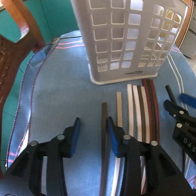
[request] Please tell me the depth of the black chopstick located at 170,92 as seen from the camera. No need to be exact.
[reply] 0.13 m
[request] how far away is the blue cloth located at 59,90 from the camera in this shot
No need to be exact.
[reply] 0.14 m
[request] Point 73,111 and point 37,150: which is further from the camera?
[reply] point 73,111
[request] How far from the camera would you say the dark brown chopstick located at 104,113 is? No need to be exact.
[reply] 0.13 m
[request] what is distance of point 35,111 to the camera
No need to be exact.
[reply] 0.12 m
